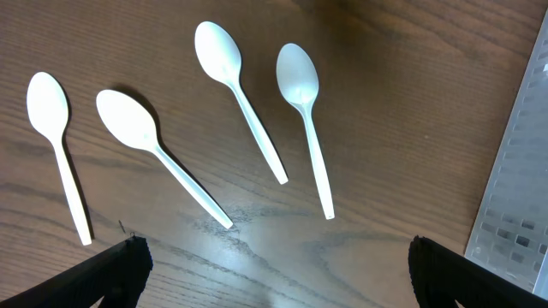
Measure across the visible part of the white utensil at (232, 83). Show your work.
Physical span ≈ 16.8 cm
Opposite edges: (202, 22), (282, 183)
Span in pixels = √((282 - 202)² + (183 - 22)²) = 180 px
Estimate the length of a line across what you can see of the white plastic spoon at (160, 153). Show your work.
Physical span ≈ 17.5 cm
Opposite edges: (99, 92), (231, 224)
Span in pixels = √((231 - 99)² + (224 - 92)²) = 187 px
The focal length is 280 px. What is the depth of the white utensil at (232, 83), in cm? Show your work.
Distance from the camera = focal length · physical span / span in pixels = 280 · 16.8 / 180 = 26.1 cm
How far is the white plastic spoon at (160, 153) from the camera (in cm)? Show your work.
Distance from the camera = focal length · physical span / span in pixels = 280 · 17.5 / 187 = 26.2 cm
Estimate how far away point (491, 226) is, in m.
0.246
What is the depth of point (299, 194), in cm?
26.5
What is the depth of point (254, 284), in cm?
26.9
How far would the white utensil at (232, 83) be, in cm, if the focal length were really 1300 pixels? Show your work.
Distance from the camera = focal length · physical span / span in pixels = 1300 · 16.8 / 180 = 121.3 cm
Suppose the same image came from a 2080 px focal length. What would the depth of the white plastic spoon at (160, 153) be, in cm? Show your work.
Distance from the camera = focal length · physical span / span in pixels = 2080 · 17.5 / 187 = 194.7 cm
